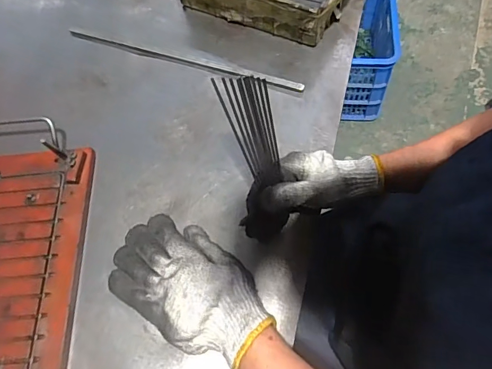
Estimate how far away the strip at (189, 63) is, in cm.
58.4
